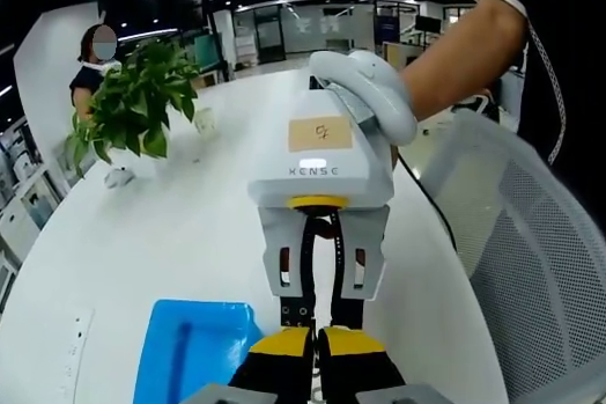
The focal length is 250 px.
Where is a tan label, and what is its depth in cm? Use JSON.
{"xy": [324, 132], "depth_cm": 9.3}
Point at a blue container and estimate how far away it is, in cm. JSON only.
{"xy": [198, 343], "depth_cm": 23.5}
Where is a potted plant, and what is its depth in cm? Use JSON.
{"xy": [133, 95], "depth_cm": 34.6}
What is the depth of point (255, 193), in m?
0.101
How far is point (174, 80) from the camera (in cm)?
41.7
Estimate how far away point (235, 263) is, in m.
0.324
